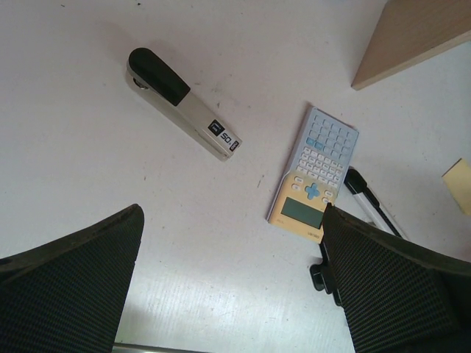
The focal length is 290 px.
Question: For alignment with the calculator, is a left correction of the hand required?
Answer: Nope

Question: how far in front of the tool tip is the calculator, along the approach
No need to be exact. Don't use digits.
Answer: Sixteen centimetres

